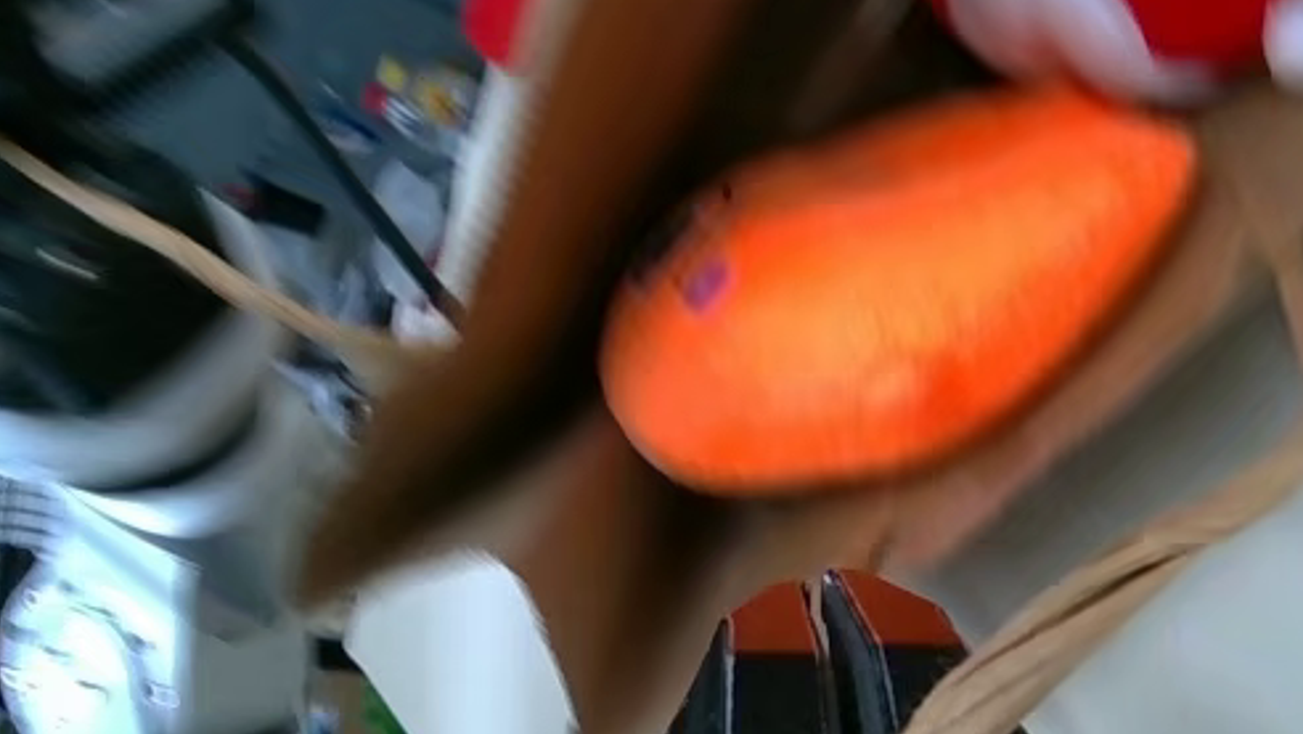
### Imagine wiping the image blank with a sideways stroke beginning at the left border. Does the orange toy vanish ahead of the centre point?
no

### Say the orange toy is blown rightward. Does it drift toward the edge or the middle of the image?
the edge

